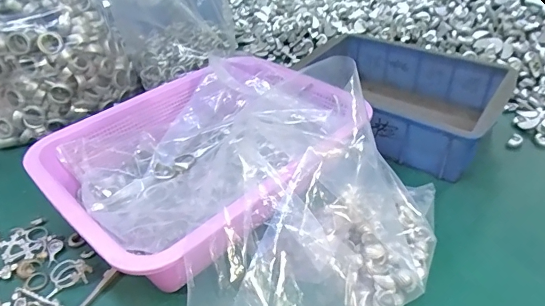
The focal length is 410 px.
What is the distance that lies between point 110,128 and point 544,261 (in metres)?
0.442

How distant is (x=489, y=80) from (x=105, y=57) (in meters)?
0.492

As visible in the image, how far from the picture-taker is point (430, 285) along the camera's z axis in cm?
34.8

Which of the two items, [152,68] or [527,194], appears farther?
[152,68]

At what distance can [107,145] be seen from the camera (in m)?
0.438

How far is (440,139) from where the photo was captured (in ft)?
1.415

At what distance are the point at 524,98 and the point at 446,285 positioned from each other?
0.348 meters

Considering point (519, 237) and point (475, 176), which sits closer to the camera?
point (519, 237)

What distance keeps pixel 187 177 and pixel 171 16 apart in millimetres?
310

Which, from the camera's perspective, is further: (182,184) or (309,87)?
(309,87)

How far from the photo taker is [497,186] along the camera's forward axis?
44.9 cm

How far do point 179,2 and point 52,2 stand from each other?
0.576 feet

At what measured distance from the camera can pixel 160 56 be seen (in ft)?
1.838

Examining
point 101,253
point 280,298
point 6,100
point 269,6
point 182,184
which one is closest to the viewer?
point 280,298

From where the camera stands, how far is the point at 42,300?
347 mm

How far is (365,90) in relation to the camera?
0.636 meters

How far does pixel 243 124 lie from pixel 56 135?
189 mm

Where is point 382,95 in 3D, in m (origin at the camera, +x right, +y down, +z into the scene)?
(0.166, -0.087, 0.620)

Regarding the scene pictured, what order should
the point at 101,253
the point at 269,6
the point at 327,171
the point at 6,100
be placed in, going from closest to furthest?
the point at 101,253, the point at 327,171, the point at 6,100, the point at 269,6

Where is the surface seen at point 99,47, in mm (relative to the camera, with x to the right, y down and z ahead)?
(-215, -132, 513)

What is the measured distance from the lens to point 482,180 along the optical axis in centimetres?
45.9

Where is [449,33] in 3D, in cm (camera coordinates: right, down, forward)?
(27.3, -18.5, 63.6)

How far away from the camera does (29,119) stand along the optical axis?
51.1 cm
